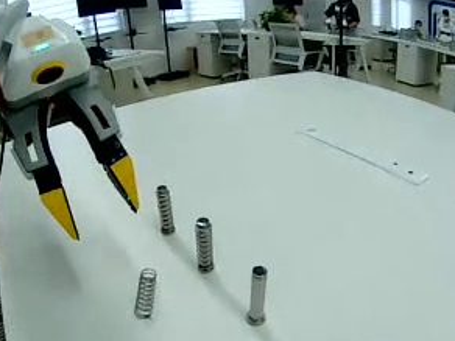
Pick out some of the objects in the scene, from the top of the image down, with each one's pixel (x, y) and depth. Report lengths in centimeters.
1. green potted plant: [278, 14]; 365.1 cm
2. gray mesh chair: [232, 44]; 412.6 cm
3. gray mesh chair: [290, 49]; 335.1 cm
4. white cabinet: [415, 66]; 396.7 cm
5. white plastic strip: [413, 176]; 44.3 cm
6. metal spring: [164, 198]; 36.5 cm
7. metal spring: [203, 229]; 30.0 cm
8. metal spring: [145, 296]; 30.0 cm
9. silver metal pin: [256, 315]; 26.2 cm

